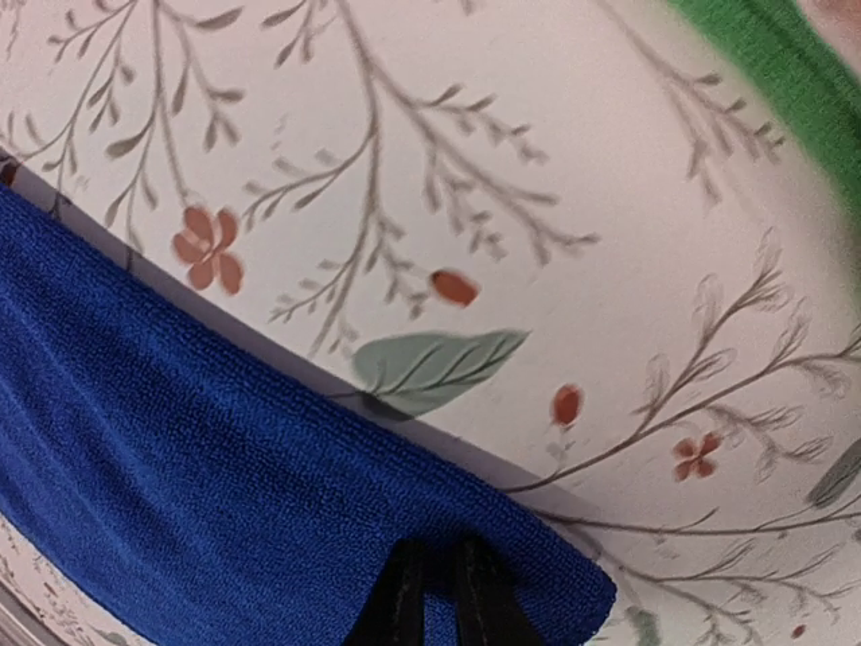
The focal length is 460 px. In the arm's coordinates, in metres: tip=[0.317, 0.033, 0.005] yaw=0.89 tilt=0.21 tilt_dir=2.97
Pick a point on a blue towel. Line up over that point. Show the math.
Blue towel: at (225, 508)
Going straight down, the gripper lands at: (439, 551)
Gap right in the image: about -0.050 m
Gap up in the image: about 0.008 m
Image right, in the arm's axes = (cos(yaw), sin(yaw)) = (cos(0.89), sin(0.89)) = (0.629, 0.777)
Image up, in the arm's axes = (-sin(yaw), cos(yaw)) = (-0.777, 0.629)
Move = gap right * image right + gap up * image up = -0.050 * (0.629, 0.777) + 0.008 * (-0.777, 0.629) = (-0.038, -0.034) m
Target = tip + move = (0.317, 0.033) + (-0.038, -0.034) = (0.279, -0.001) m
Length of the move = sqrt((-0.038)^2 + (-0.034)^2) = 0.051 m
Already lined up (within 0.02 m)? 0.051 >= 0.02, so no
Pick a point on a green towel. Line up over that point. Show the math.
Green towel: at (767, 37)
Going straight down, the gripper lands at: (439, 551)
Gap right in the image: about 0.062 m
Gap up in the image: about 0.108 m
Image right, in the arm's axes = (cos(yaw), sin(yaw)) = (cos(0.89), sin(0.89)) = (0.629, 0.777)
Image up, in the arm's axes = (-sin(yaw), cos(yaw)) = (-0.777, 0.629)
Move = gap right * image right + gap up * image up = 0.062 * (0.629, 0.777) + 0.108 * (-0.777, 0.629) = (-0.045, 0.116) m
Target = tip + move = (0.317, 0.033) + (-0.045, 0.116) = (0.272, 0.149) m
Length of the move = sqrt((-0.045)^2 + 0.116^2) = 0.124 m
Already lined up (within 0.02 m)? 0.124 >= 0.02, so no
